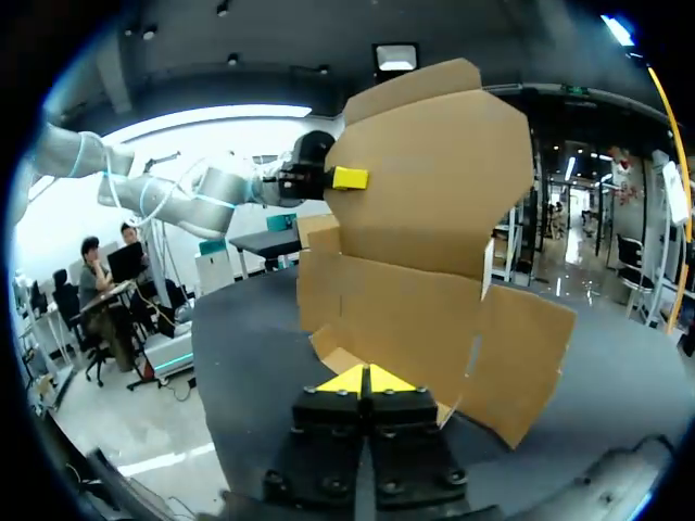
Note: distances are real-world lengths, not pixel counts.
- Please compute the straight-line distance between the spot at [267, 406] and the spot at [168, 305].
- The distance of the spot at [267, 406] from the spot at [168, 305] is about 170.0cm.
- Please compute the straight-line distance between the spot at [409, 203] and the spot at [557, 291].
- The distance of the spot at [409, 203] from the spot at [557, 291] is about 296.9cm.
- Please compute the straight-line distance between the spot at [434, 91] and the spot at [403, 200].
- The distance of the spot at [434, 91] from the spot at [403, 200] is about 12.3cm.
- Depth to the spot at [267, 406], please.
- The camera is separated from the spot at [267, 406] by 22.7cm.
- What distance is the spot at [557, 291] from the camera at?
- The spot at [557, 291] is at a depth of 203.3cm.
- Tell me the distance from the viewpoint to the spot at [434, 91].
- The distance from the camera to the spot at [434, 91] comes out to 15.8cm.
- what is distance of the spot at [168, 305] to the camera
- From the look of it, the spot at [168, 305] is 124.6cm from the camera.
